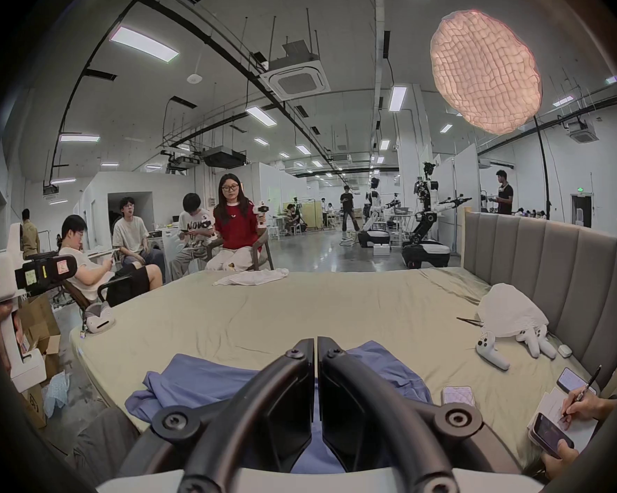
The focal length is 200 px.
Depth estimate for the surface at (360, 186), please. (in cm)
749.0 centimetres
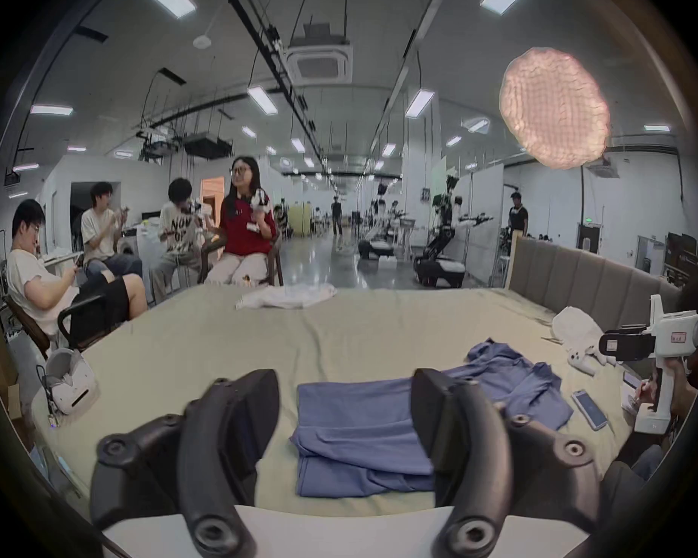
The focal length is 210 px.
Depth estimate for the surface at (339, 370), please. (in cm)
50.7 centimetres
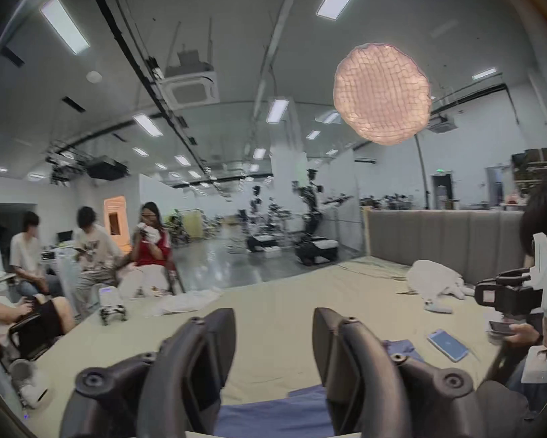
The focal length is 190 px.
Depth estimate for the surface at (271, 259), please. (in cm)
360.9 centimetres
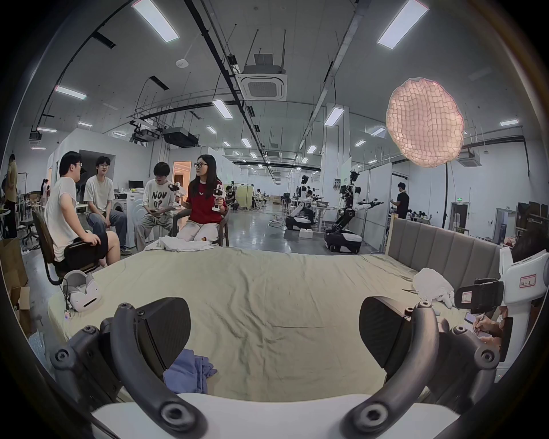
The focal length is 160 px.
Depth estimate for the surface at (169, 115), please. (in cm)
547.8 centimetres
